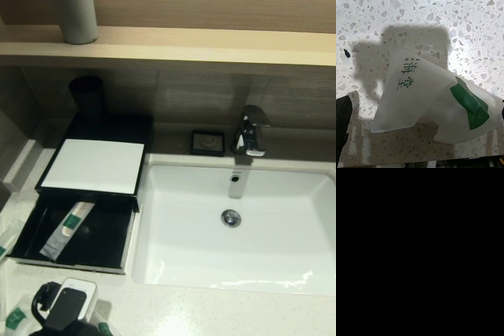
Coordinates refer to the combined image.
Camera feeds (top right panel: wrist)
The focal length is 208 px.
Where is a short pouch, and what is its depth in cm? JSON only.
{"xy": [429, 103], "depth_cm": 10.9}
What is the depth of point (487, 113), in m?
0.11
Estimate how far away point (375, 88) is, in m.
0.15
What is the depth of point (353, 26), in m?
0.14
